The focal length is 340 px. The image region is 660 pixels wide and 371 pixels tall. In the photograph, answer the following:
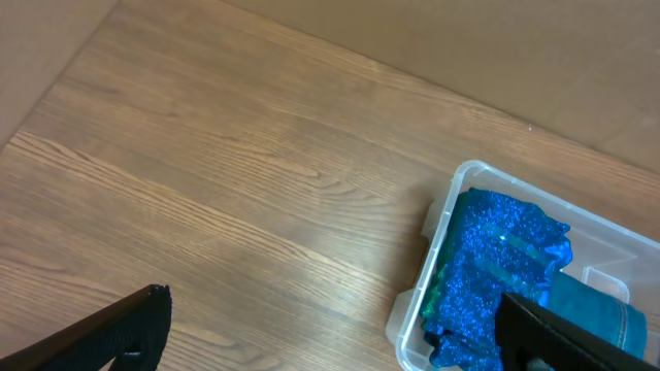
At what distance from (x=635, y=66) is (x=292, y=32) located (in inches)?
21.51

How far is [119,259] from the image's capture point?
495 millimetres

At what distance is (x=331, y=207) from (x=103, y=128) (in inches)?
15.79

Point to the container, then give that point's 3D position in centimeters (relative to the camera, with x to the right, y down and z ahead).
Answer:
(429,268), at (11.8, 9.8, 40.4)

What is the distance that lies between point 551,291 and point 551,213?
0.104 meters

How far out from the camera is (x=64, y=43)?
1.830 ft

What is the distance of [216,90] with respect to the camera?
591 mm

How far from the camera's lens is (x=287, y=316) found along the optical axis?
0.493 meters

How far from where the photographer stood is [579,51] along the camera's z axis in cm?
47.1

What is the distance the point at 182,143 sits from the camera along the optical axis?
556 mm

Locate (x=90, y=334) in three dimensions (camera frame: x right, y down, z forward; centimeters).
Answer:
(-4.8, 2.9, 6.6)

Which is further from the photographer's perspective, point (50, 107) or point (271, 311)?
point (50, 107)

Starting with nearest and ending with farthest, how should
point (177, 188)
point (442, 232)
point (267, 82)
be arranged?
point (442, 232) → point (177, 188) → point (267, 82)

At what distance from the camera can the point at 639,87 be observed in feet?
1.596

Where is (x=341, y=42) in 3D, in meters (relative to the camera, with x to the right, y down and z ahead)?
(0.019, -0.273, 0.632)

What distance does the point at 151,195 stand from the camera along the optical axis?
1.729 feet

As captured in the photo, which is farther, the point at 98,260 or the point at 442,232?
the point at 98,260

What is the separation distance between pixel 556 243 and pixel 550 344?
1.428ft
